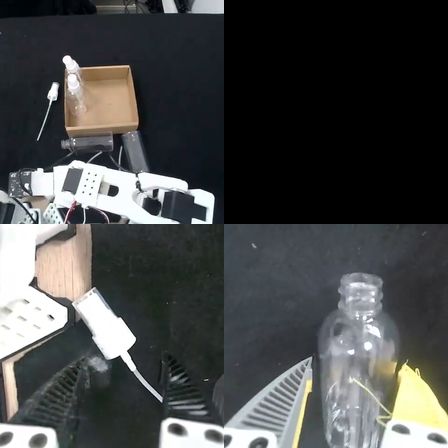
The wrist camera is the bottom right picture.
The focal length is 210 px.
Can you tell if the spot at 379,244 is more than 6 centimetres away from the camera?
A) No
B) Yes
B

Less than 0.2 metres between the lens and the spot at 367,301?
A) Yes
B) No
A

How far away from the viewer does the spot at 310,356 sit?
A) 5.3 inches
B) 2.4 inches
A

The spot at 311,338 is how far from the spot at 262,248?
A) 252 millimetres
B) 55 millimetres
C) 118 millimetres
B

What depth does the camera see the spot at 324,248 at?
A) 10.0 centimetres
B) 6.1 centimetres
A

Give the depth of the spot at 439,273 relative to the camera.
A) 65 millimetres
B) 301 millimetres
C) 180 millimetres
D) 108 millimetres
D

